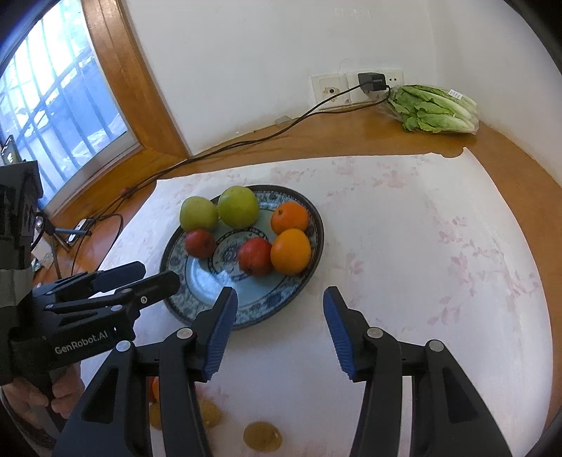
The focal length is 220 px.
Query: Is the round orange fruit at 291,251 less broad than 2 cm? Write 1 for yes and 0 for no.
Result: 0
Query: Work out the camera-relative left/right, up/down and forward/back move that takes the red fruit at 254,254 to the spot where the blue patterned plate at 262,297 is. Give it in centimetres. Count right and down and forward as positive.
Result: 1, 4, 0
